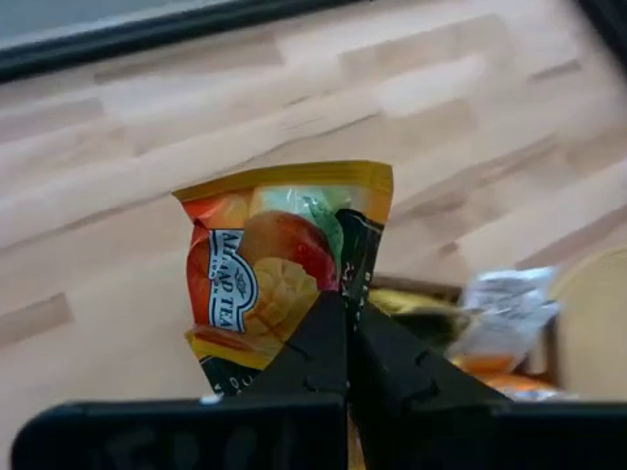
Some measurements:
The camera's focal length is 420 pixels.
Measured in 3D, the distance from pixel (440, 366) to pixel (54, 65) is forty-one centimetres.
Measured in 3D, the distance from pixel (21, 52) to the yellow-orange tea sachet near (280, 266) is thirty-seven centimetres.
Measured in 3D, the distance from pixel (340, 89) to pixel (613, 166) is thirty-two centimetres.
